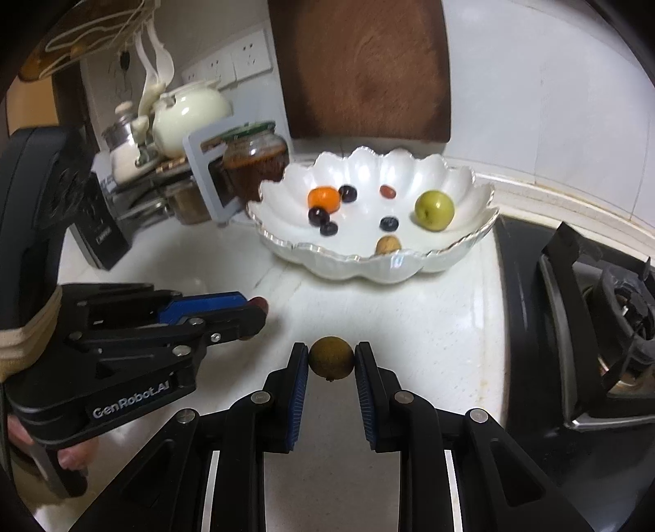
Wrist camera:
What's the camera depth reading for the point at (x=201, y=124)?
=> 324 mm
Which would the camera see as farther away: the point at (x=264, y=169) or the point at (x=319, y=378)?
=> the point at (x=264, y=169)
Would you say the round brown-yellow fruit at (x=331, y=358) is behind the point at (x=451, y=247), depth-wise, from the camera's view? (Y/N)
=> N
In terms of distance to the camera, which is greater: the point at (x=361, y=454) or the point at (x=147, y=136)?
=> the point at (x=147, y=136)
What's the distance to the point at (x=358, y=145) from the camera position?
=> 388 mm
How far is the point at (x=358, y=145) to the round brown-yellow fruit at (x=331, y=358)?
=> 386 mm
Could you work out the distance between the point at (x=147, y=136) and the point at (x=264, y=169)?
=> 289 mm
